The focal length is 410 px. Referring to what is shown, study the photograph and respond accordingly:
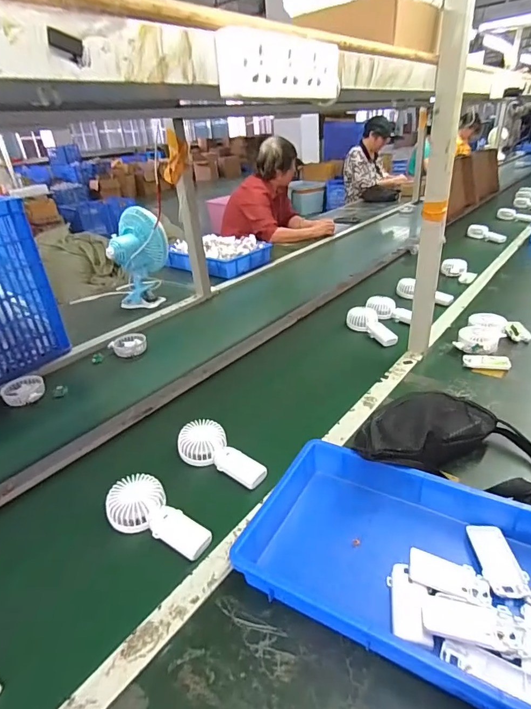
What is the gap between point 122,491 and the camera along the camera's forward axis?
0.65 meters

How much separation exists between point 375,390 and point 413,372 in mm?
131

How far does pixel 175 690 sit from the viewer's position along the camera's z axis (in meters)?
0.44

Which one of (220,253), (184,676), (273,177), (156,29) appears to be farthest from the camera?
(273,177)

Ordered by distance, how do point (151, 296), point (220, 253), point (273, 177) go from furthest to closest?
point (273, 177)
point (220, 253)
point (151, 296)

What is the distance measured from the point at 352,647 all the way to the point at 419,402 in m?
0.38

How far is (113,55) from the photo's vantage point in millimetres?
303

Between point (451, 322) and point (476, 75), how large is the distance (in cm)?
64.7

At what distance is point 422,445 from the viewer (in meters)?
0.63

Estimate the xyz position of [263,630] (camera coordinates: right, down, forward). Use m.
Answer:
(-0.003, 0.329, 0.485)

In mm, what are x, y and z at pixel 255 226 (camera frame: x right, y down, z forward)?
(-56, -739, 2358)

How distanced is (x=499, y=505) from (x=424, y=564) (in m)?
0.14

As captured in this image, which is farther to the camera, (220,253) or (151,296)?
(220,253)

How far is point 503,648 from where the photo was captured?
420mm

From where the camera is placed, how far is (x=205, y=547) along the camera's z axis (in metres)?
0.60

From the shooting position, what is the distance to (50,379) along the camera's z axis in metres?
1.06

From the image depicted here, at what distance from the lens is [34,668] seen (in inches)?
19.71

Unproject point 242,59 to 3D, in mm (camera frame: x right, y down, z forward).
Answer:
(-21, -262, 365)

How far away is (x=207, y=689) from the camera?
440 mm

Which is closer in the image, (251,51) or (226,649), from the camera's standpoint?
(251,51)

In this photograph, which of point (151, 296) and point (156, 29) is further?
point (151, 296)

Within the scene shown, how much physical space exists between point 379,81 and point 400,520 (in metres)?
0.65

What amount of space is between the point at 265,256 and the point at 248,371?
2.931ft
